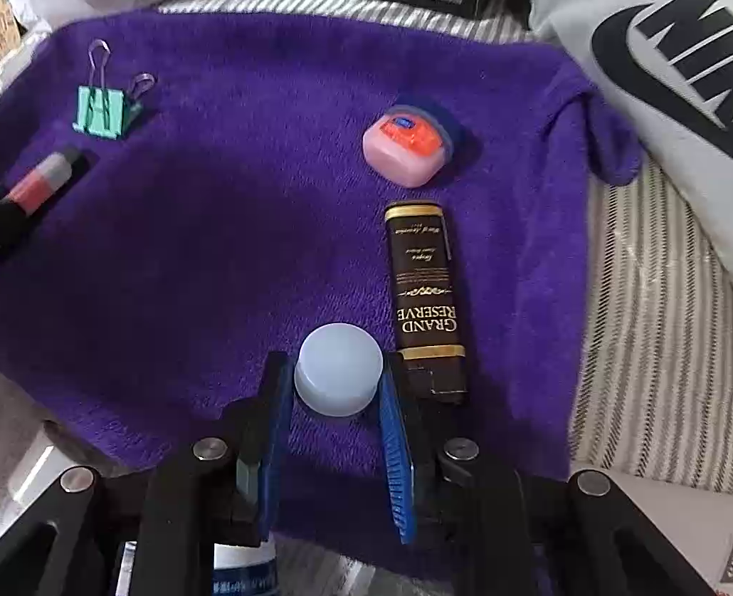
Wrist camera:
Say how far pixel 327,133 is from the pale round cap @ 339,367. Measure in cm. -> 12.4
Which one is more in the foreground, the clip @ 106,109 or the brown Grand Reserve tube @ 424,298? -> brown Grand Reserve tube
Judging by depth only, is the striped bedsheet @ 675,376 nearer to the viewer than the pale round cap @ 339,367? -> No
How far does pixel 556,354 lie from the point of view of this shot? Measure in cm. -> 12.1
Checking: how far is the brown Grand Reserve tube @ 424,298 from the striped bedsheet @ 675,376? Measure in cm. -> 11.6
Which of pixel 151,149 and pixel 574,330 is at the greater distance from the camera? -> pixel 151,149
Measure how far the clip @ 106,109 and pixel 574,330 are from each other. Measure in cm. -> 24.4
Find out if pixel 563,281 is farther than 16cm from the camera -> No
